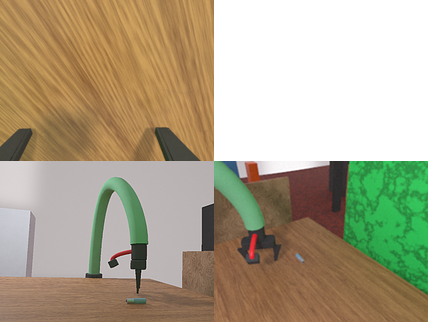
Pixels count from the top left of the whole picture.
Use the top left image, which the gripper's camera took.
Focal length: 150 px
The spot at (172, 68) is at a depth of 9.1 cm.
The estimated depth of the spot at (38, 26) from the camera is 7.6 cm.
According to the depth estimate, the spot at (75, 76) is 9.2 cm from the camera.
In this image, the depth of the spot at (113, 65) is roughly 8.9 cm.
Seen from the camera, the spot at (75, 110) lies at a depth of 10.6 cm.
